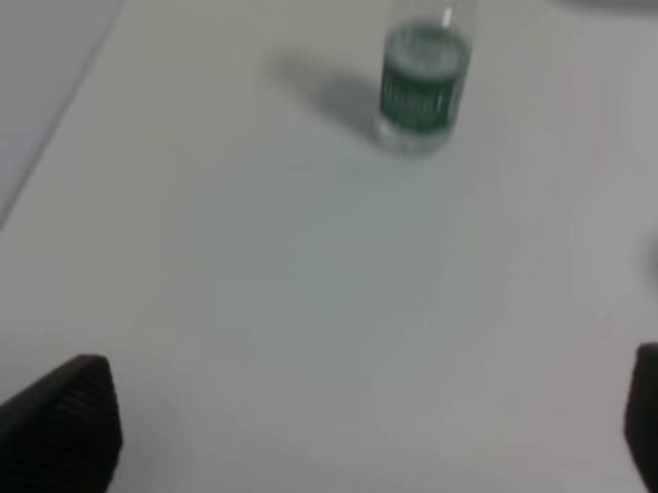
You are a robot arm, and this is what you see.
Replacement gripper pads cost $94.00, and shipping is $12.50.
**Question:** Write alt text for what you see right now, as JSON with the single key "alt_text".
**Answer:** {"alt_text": "A blurry view of a clear container with a green label on a pale surface, with dark gripper tips at the lower corners."}

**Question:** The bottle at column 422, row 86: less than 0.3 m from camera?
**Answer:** No

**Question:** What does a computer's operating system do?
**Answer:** It manages the computer's hardware and lets other programs run on it.

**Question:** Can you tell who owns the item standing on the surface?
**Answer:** No, I can't tell who owns it from the photo.

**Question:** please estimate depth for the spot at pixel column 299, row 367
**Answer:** ~0.352 m

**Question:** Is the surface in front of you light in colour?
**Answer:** Yes, it's light.

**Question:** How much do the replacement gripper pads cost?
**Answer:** $94.00

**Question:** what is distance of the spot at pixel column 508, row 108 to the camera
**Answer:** ~0.497 m

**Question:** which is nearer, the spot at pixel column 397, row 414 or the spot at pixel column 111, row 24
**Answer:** The spot at pixel column 397, row 414

